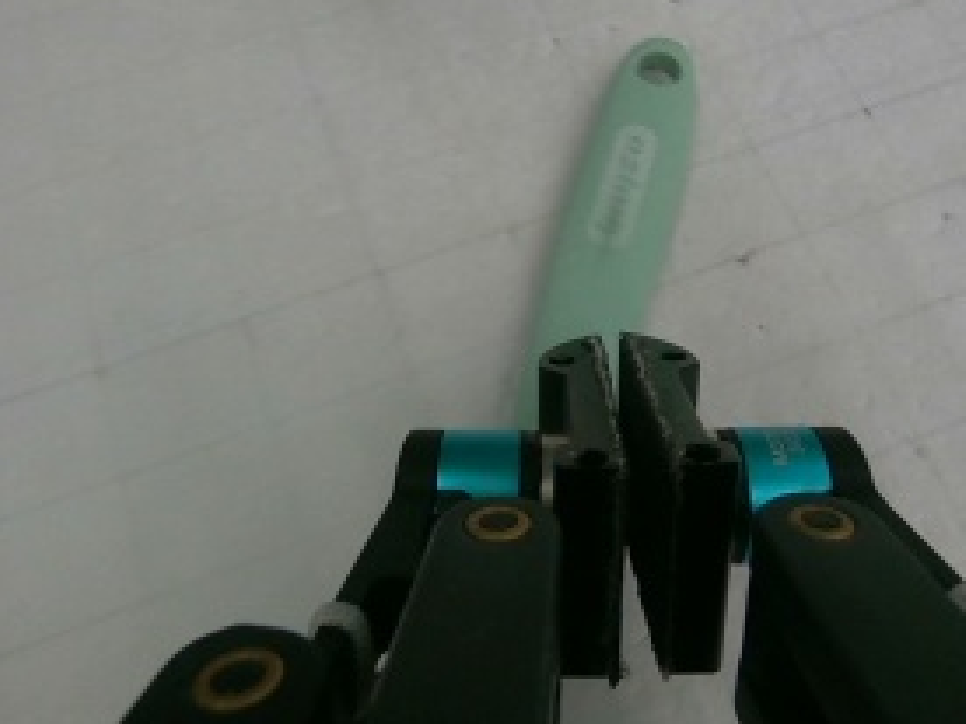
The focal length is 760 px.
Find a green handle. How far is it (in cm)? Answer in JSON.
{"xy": [621, 208], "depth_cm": 13.2}
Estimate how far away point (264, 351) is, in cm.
12.6
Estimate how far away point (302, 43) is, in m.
0.15
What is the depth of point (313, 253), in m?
0.13
